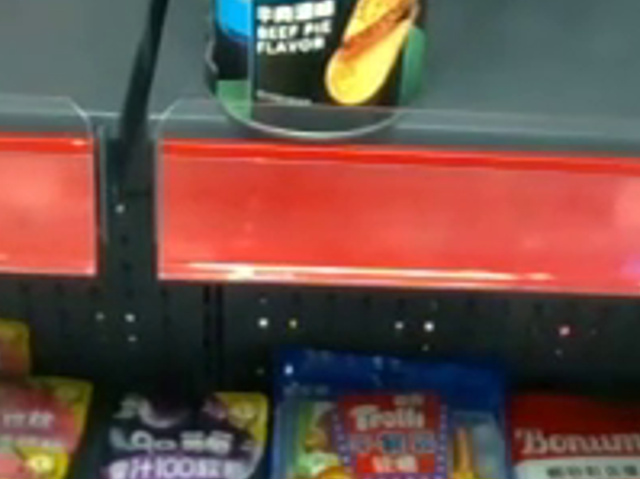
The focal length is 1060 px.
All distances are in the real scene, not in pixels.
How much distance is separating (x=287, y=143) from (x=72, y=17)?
10.8 centimetres

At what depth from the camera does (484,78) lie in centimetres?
33.5

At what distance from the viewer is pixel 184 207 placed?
306mm

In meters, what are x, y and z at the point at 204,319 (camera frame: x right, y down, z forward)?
(-0.085, 0.060, 0.754)

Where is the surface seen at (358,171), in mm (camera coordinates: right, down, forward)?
(10, -19, 304)

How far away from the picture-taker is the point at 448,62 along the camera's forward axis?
1.123 feet

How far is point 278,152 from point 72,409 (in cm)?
48.0

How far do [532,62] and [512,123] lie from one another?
4.2cm

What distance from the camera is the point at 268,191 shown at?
1.002ft

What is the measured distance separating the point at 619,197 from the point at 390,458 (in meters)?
0.42

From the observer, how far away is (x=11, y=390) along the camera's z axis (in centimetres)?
74.1

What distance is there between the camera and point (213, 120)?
0.31 m

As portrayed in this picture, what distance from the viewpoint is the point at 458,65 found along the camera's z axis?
0.34 meters

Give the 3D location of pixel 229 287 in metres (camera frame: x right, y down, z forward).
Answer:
(-0.066, 0.036, 0.747)

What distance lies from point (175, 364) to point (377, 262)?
481 millimetres

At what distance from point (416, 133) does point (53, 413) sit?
49.7 centimetres

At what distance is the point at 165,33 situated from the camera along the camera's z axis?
35.2 cm

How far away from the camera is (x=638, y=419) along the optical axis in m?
0.75
